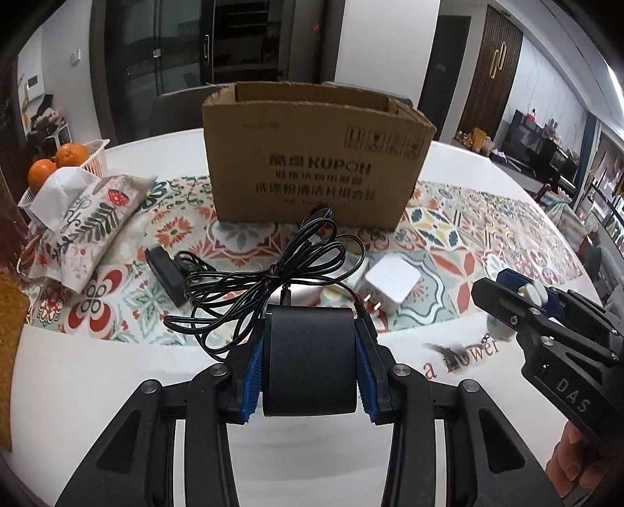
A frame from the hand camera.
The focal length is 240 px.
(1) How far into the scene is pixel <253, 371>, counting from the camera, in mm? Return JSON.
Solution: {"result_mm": 81}
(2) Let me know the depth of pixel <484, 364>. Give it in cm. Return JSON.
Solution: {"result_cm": 18.7}
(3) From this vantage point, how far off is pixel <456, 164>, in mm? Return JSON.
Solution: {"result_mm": 528}
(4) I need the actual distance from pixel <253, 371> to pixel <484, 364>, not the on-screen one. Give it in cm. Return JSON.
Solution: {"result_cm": 24.0}
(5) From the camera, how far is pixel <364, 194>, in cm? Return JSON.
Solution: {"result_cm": 25.3}
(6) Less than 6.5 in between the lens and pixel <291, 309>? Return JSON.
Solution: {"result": true}
